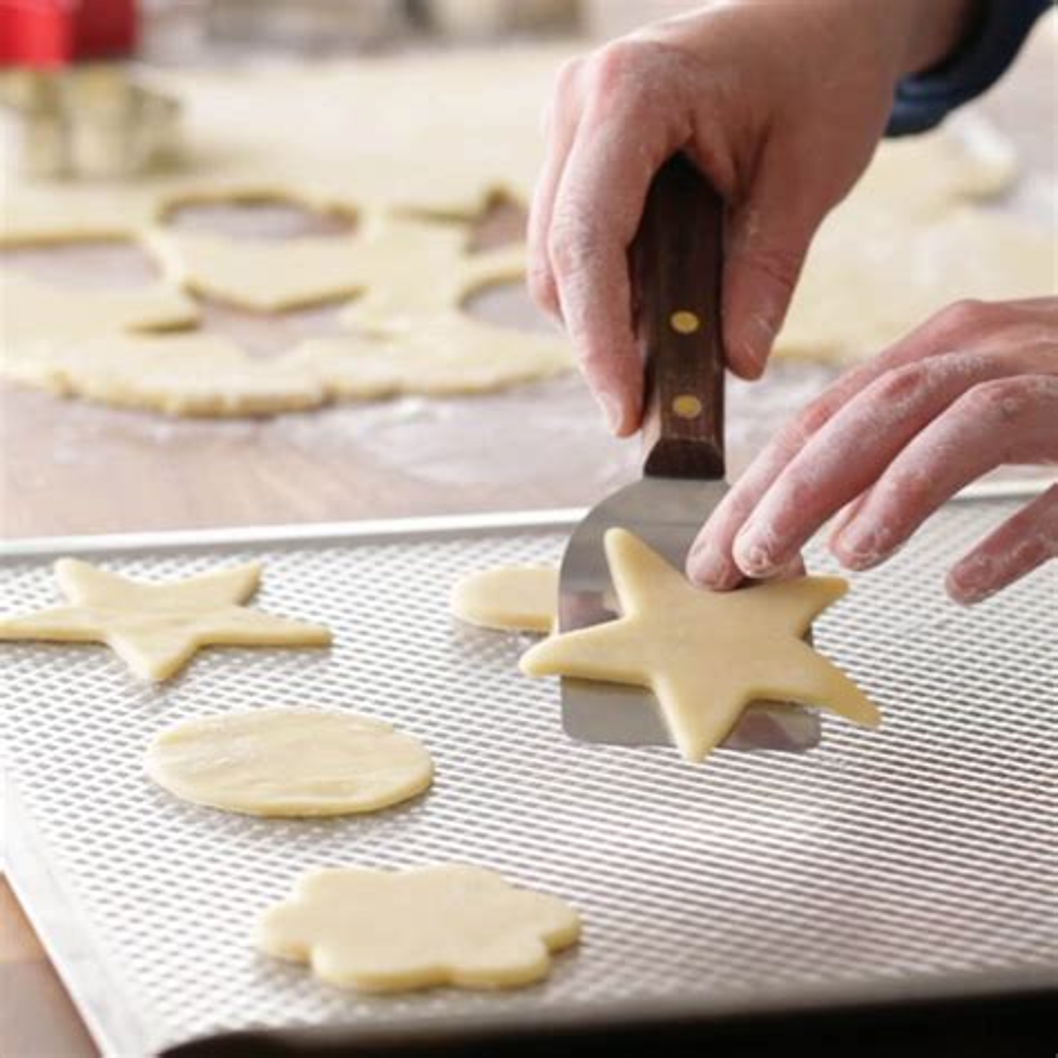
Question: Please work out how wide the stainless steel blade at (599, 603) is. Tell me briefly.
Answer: The stainless steel blade at (599, 603): about 0.072 m.

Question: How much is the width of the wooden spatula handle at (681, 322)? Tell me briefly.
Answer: roughly 0.025 m

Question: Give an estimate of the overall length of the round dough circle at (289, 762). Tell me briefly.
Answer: 0.079 m.

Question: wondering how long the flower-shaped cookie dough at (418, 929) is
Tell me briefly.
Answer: Maybe 0.081 m.

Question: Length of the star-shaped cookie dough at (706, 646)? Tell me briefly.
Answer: 0.097 m, roughly.

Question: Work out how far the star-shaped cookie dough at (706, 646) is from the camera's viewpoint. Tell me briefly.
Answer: 1.071 m, roughly.

